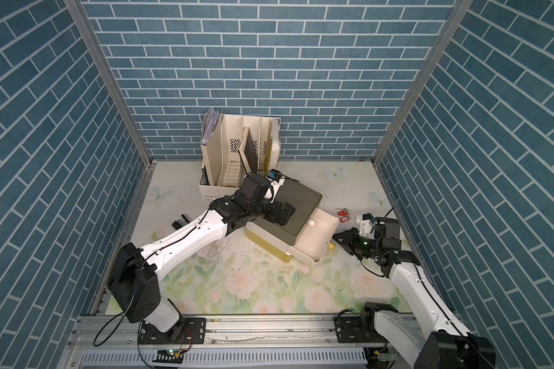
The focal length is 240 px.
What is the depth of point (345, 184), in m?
1.148
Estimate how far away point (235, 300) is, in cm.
81.4
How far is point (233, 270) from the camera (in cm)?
87.8
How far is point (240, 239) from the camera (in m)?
0.959
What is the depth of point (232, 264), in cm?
89.4
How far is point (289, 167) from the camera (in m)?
1.215
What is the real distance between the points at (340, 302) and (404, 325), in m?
0.253
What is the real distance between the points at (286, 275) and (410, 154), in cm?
72.6
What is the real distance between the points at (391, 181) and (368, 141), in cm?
22.2
